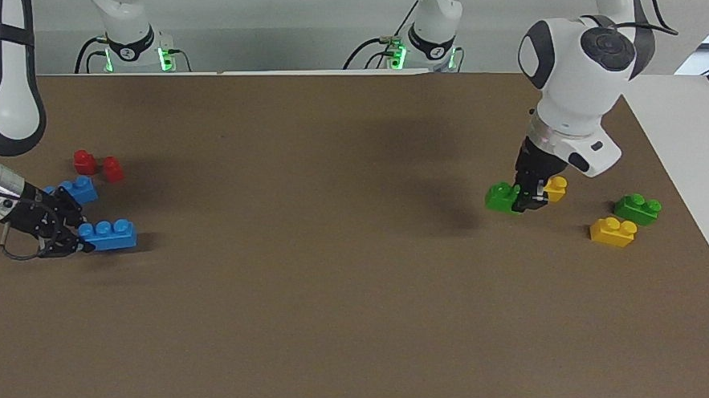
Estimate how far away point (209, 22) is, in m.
1.870
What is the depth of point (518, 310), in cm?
89.7
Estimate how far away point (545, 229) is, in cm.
99.6
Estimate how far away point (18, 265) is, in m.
0.933
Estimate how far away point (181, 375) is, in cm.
82.5
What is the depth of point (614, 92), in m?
0.647
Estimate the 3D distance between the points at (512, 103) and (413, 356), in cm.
68.3
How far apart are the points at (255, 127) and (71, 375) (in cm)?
61.7
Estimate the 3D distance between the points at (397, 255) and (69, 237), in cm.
60.4
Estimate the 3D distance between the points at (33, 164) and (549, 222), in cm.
109.6
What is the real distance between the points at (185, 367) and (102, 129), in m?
0.578
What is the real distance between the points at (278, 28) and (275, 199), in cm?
107.6
